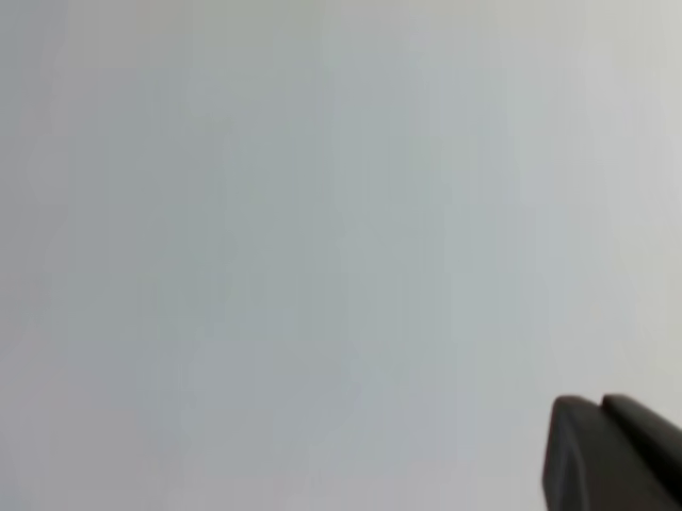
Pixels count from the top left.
How far is the spot at pixel (324, 142) from me, looking through this camera? In inches, please. Answer in JSON.
Answer:
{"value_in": 13.7}
Camera distance of the spot at pixel (84, 44)? In inches, please. Answer in JSON.
Answer:
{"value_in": 13.2}
How far from the camera would you say the spot at pixel (204, 312) is? In inches, please. Answer in JSON.
Answer:
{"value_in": 14.0}
Say the depth of the spot at pixel (199, 347). In inches, please. Answer in JSON.
Answer:
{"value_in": 14.2}
Distance of the spot at pixel (444, 452) from the lens? In inches, please. Answer in JSON.
Answer:
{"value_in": 14.8}
Need depth of the spot at pixel (46, 346) from the camera. In inches, please. Answer in JSON.
Answer:
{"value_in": 14.0}
Depth reading at the spot at pixel (593, 339)? In inches, please. Answer in JSON.
Answer:
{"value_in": 14.6}
